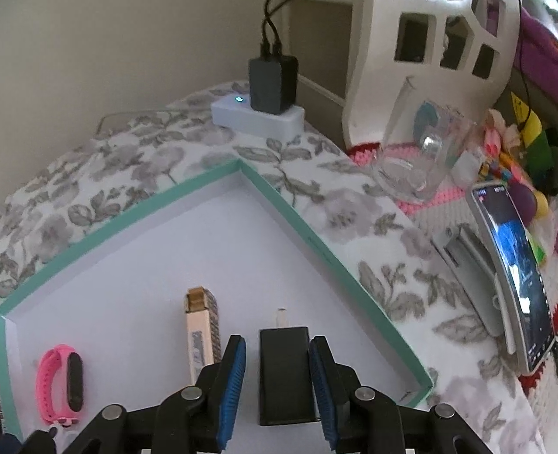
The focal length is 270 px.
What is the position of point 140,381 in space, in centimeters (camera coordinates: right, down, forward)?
(-9.5, 10.1, 14.2)

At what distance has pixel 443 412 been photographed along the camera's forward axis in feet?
0.175

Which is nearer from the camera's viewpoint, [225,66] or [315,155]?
[315,155]

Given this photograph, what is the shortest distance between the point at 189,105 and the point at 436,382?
46.3 cm

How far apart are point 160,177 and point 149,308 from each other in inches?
6.05

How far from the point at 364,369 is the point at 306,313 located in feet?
0.181

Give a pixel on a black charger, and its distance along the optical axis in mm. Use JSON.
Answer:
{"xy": [285, 375], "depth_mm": 115}

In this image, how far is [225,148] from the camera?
0.300 m

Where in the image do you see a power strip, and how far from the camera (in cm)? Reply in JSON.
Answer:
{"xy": [265, 118], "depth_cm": 29.5}

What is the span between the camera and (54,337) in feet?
0.513

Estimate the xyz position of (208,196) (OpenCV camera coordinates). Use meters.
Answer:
(-0.064, -0.029, 0.239)

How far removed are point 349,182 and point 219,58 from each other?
362 mm

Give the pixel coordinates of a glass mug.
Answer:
[419, 170]

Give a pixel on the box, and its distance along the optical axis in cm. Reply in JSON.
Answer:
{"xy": [296, 222], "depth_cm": 19.7}

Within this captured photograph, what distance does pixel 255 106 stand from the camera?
294mm

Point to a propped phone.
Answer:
(519, 279)

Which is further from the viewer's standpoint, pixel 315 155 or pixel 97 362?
pixel 315 155

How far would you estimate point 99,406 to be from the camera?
0.127 m

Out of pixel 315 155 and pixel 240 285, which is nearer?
pixel 240 285

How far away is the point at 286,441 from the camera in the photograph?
0.121m

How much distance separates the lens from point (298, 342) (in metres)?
0.125

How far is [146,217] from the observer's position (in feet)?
0.702
